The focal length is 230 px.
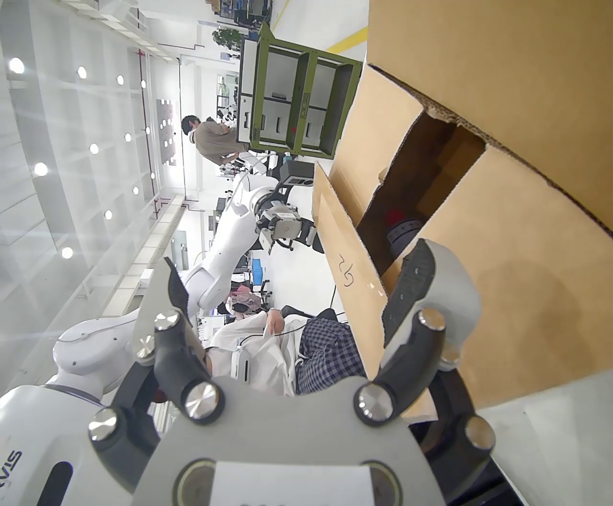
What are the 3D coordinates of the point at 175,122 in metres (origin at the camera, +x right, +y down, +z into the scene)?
(-3.242, -3.150, 5.857)

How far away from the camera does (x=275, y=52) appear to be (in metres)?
1.352

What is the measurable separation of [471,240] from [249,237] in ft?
1.571

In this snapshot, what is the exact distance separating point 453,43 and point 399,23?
6.0cm

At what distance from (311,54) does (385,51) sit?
1402mm

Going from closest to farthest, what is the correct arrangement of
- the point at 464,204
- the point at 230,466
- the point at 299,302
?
1. the point at 230,466
2. the point at 464,204
3. the point at 299,302

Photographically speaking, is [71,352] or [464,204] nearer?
[464,204]

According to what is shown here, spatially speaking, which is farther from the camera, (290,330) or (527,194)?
(290,330)

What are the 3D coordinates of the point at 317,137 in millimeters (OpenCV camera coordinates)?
(142, -801, 1723)

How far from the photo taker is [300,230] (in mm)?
426

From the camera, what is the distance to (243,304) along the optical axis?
3.939 metres

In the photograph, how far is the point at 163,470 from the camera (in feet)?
0.140

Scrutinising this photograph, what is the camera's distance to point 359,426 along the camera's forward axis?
0.165ft

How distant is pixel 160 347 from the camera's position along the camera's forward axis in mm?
71

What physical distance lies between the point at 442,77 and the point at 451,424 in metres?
0.198

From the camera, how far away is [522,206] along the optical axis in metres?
0.108

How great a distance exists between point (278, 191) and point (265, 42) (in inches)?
51.59

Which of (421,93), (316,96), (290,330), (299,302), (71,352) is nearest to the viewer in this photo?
(421,93)

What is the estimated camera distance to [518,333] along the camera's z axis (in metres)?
0.108

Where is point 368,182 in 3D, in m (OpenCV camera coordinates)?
(0.072, -0.063, 0.238)

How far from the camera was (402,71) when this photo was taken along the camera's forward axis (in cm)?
18.3

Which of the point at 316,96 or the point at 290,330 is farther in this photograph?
the point at 316,96

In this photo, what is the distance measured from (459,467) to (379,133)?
235mm
